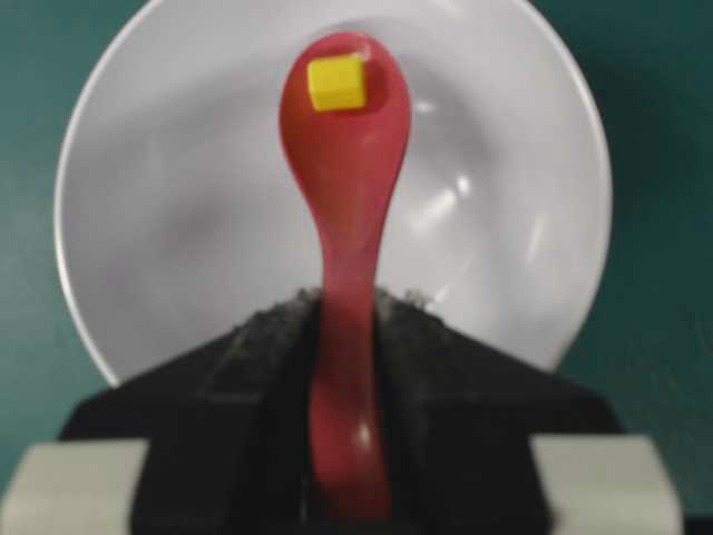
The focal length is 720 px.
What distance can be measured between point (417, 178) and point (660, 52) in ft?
0.32

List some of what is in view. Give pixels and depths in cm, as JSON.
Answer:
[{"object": "bowl", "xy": [167, 222], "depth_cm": 23.7}, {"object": "spoon", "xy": [343, 180], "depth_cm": 17.1}]

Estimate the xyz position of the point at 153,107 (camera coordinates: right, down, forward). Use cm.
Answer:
(-6.2, -5.3, 22.4)

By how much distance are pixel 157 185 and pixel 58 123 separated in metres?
0.08

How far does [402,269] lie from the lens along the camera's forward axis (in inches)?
9.74

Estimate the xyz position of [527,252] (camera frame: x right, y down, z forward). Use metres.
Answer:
(0.052, -0.008, 0.216)

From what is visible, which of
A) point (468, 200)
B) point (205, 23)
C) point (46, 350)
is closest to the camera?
point (205, 23)

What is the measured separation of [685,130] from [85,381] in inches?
9.35

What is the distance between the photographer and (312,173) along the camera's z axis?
172 mm

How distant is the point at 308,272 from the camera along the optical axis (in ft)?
0.82

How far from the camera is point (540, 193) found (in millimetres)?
212

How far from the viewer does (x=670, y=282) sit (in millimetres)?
247

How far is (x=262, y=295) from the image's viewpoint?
24.8 centimetres

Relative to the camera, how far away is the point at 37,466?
7.4 centimetres

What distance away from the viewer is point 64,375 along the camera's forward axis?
0.28m

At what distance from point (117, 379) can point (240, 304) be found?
0.06 m

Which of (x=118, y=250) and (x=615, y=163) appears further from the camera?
(x=615, y=163)

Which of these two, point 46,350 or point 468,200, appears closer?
point 468,200
